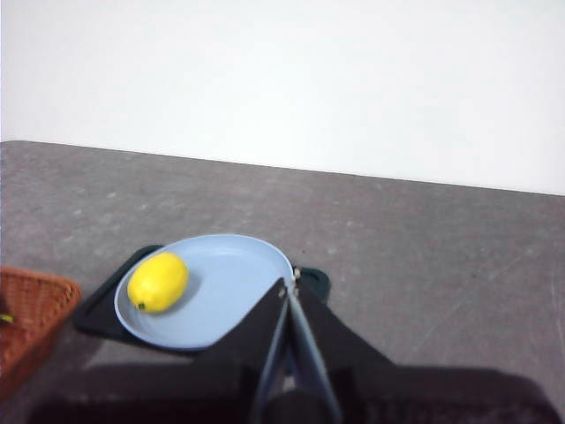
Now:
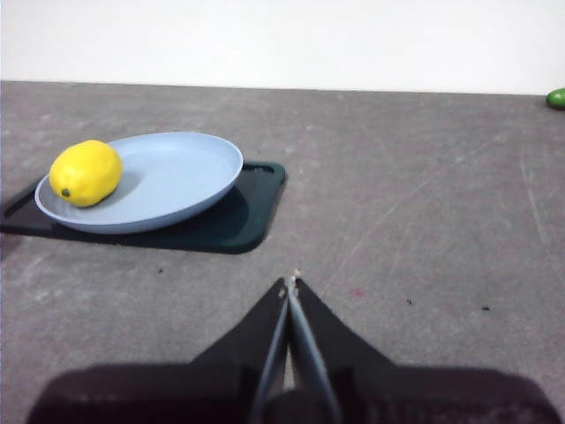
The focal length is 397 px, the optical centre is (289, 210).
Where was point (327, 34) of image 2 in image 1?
[369, 129]
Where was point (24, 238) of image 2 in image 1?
[102, 342]
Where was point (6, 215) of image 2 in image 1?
[86, 314]
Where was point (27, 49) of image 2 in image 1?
[95, 121]
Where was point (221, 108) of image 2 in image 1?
[267, 193]
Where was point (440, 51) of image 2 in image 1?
[476, 151]
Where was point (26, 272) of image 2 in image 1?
hidden
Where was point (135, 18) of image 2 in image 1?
[195, 105]
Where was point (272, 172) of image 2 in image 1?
[317, 280]
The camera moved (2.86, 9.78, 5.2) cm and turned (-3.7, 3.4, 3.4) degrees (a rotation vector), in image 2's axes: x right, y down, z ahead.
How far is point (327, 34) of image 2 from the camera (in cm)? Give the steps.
Same point in image 1: (369, 129)
Lens distortion: small
Without the rotation = (369, 129) rotated by (3.7, -3.4, -3.4) degrees = (340, 99)
Disparity in y = 99 - 34 = 65 px
Pixels from centre = 99 - 210 = -111 px
Depth = (focal length × move down - pixels from centre × move ahead) / disparity = (397 × 9.78 - (-111) × 5.2) / 65 = (3882.66 - (-577.2)) / 65 = 4459.86 / 65 = 68.6 cm
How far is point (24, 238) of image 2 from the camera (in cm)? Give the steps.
Same point in image 1: (102, 342)
Lens distortion: small
Without the rotation = (102, 342) rotated by (3.7, -3.4, -3.4) degrees = (84, 329)
Disparity in y = 329 - 238 = 91 px
Pixels from centre = 329 - 210 = 119 px
Depth = (focal length × move down - pixels from centre × move ahead) / disparity = (397 × 9.78 - 119 × 5.2) / 91 = (3882.66 - 618.8) / 91 = 3263.86 / 91 = 35.9 cm
